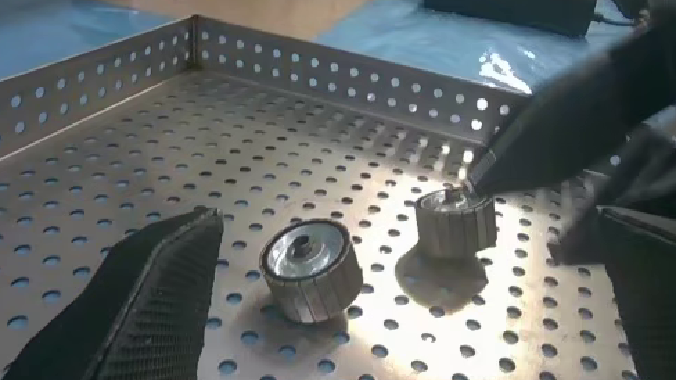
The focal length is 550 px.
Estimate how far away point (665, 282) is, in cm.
7.9
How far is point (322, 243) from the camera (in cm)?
19.8
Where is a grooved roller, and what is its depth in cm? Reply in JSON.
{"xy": [312, 272], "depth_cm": 18.8}
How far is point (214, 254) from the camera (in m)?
0.096
